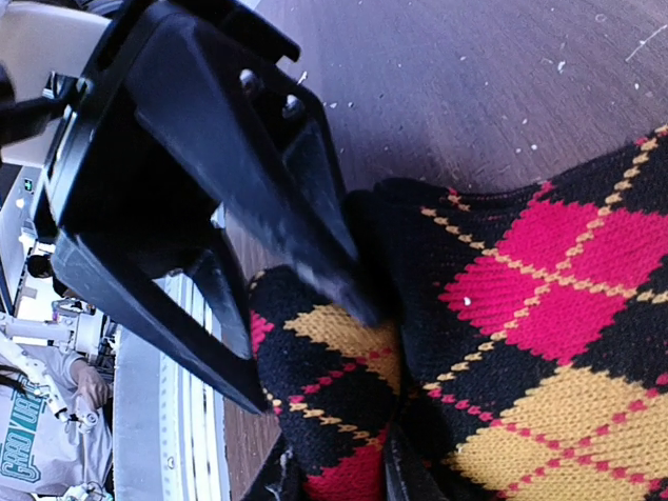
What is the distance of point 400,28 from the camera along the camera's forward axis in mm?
141

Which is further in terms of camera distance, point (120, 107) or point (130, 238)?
point (130, 238)

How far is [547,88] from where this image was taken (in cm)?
8.1

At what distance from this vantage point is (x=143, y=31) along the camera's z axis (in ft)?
0.200

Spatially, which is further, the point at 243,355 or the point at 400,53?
the point at 400,53

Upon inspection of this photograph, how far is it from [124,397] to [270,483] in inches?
21.58

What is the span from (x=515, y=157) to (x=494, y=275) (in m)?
0.036

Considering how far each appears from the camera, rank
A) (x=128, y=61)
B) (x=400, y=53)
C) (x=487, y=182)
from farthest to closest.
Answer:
(x=400, y=53) → (x=487, y=182) → (x=128, y=61)

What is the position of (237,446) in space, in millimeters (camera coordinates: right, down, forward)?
(-51, 103, 165)

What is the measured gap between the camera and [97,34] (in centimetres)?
7.9

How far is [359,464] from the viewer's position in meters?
0.066

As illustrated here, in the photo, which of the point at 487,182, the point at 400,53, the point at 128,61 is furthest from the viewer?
the point at 400,53

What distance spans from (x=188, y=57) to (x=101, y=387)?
3.369 ft

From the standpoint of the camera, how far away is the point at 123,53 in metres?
0.064

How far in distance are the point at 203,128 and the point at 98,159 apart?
0.036m

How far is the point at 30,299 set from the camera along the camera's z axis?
2.127 m

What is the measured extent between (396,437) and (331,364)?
0.088ft

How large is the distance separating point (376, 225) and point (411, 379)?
0.041m

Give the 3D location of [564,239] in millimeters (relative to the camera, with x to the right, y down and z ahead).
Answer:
(47, -2, 63)

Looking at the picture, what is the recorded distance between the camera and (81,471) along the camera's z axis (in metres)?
0.683

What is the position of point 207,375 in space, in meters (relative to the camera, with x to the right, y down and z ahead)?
(-0.033, 0.032, 0.085)

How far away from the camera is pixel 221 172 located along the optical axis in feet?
0.220

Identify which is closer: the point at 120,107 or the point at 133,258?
the point at 120,107
